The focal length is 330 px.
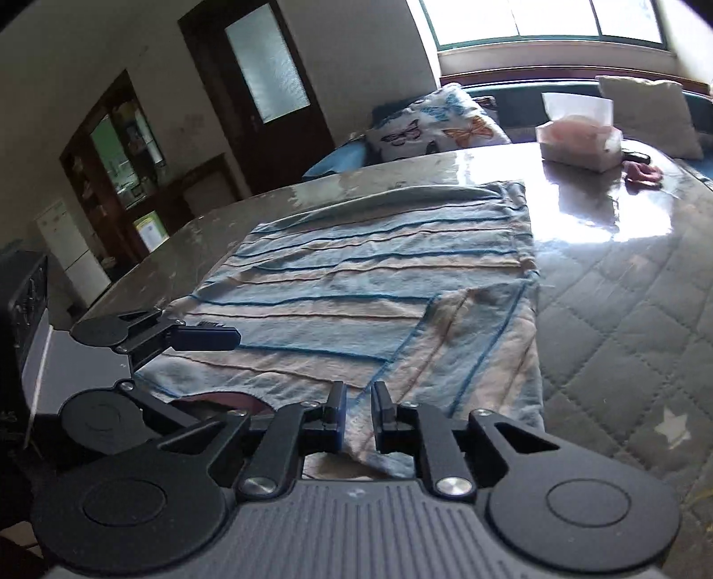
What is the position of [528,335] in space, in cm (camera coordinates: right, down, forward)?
(11.2, 2.8, 19.4)

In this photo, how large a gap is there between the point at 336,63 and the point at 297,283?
6.715 feet

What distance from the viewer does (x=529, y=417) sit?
149mm

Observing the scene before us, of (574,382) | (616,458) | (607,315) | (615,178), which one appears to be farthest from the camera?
(615,178)

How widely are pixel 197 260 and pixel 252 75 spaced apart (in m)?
2.529

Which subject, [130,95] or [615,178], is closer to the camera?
[615,178]

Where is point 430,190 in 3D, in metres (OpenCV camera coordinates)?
(0.096, -0.130, 0.417)

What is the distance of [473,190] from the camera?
1.306 feet

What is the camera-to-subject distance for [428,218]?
0.376 m

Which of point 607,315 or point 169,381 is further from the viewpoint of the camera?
point 169,381

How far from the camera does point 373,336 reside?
246mm

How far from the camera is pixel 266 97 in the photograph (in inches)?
95.72

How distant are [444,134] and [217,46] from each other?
209.4cm

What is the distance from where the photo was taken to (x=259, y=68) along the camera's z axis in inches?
88.99

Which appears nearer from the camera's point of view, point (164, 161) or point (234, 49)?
point (234, 49)

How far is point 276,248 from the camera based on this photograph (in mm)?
465

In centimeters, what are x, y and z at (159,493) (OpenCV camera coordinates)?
(-3.7, 3.7, 4.5)

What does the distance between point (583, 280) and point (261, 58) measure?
114.96 inches

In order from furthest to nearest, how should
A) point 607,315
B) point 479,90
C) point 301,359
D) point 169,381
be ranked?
1. point 479,90
2. point 169,381
3. point 301,359
4. point 607,315

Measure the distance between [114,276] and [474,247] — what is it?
4.872 m

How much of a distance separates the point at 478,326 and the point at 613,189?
30.6 centimetres

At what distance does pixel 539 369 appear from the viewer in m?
0.177

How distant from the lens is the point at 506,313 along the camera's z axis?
0.217 metres
